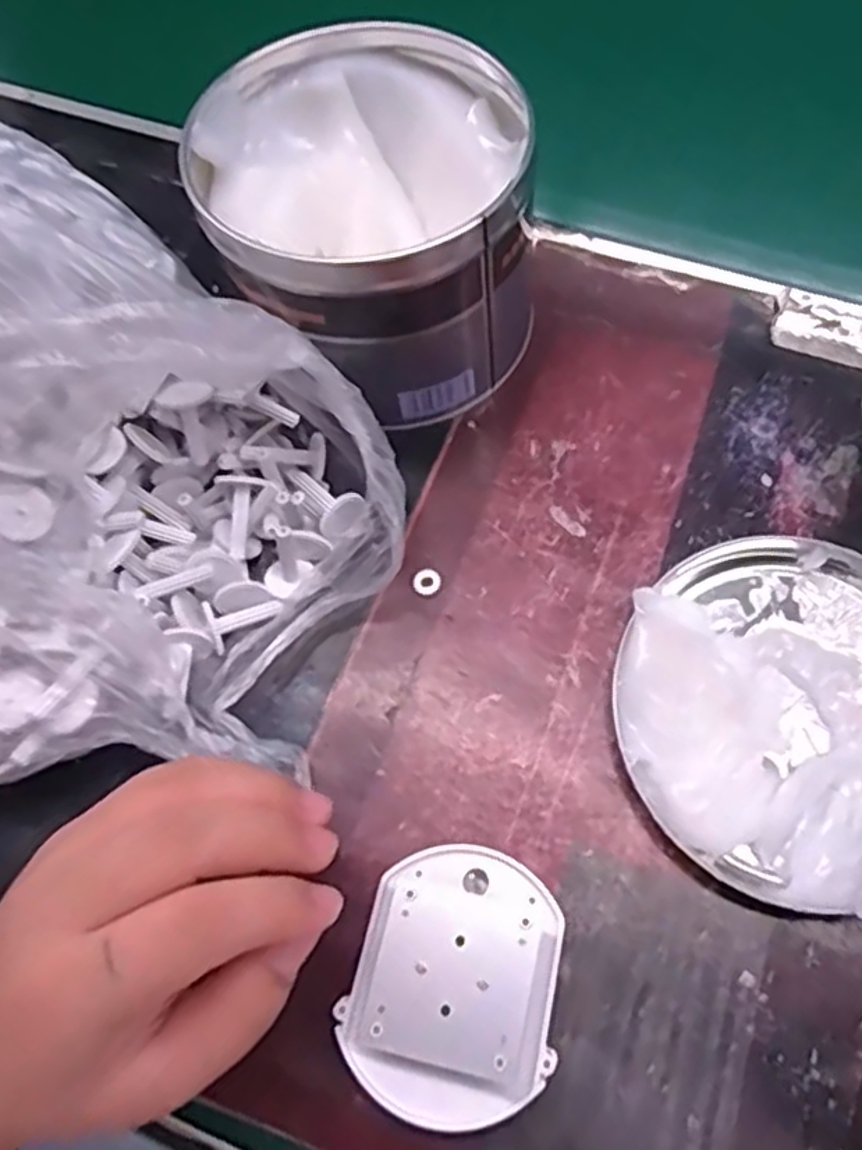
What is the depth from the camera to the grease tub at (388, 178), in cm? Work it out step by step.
Edges: (388, 22), (388, 431)
True size parallel to the image plane ≈ 17.0 cm
Size in pixels = 431 - 22 = 409 px
Focal length ≈ 810 px
Depth = focal length × true size / size in pixels = 810 × 17.0 / 409 = 33.7 cm
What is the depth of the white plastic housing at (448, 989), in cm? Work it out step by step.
Edges: (448, 844), (448, 1134)
True size parallel to the image plane ≈ 8.7 cm
Size in pixels = 1134 - 844 = 290 px
Depth = focal length × true size / size in pixels = 810 × 8.7 / 290 = 24.3 cm
